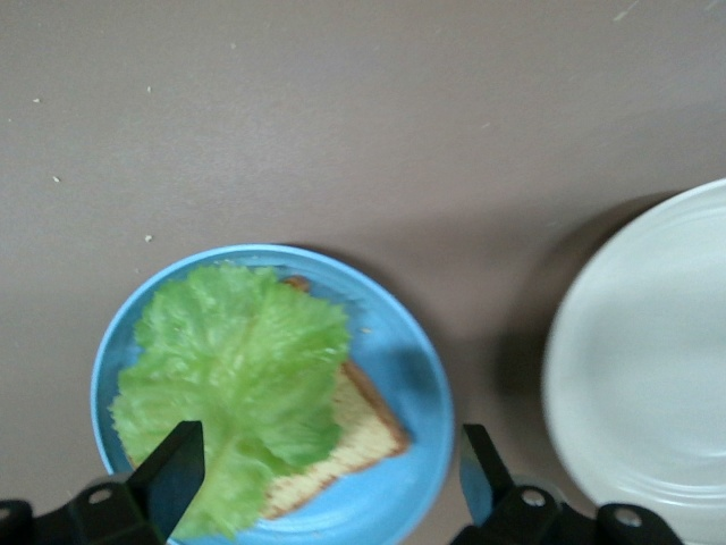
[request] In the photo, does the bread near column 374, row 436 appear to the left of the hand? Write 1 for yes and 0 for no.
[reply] 0
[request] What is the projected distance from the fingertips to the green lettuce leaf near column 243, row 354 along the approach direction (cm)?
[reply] 6.4 centimetres.
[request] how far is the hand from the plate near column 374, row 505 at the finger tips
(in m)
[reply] 0.124 metres.
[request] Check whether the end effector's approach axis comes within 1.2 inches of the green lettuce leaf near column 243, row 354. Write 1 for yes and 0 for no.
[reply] 0
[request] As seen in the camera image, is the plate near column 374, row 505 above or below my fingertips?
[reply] Below.
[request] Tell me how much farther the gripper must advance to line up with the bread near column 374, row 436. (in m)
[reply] 0.076 metres.
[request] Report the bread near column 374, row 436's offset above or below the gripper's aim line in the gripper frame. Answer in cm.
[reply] 3.9 centimetres down.
